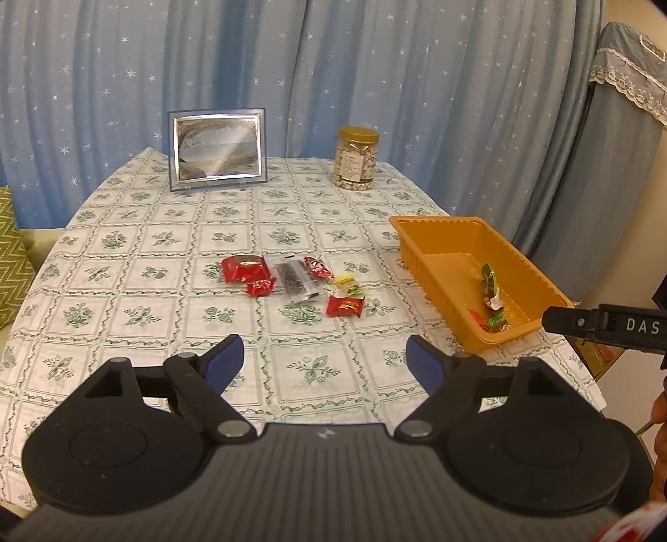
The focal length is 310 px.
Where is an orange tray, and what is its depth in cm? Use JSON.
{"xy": [421, 234], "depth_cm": 51.9}
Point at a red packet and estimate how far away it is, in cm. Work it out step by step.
Position in the image: (344, 307)
Edge pixels: (326, 306), (363, 308)
Apparent size = sqrt((363 - 326)^2 + (308 - 306)^2) = 37 px
True size: about 4.6 cm
Distance from the camera = focal length * true size / apparent size = 310 * 4.6 / 37 = 38.5 cm
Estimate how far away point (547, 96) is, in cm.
92.8
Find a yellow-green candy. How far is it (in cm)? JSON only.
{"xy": [347, 286], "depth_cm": 42.8}
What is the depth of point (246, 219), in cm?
55.2
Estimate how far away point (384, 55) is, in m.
0.771
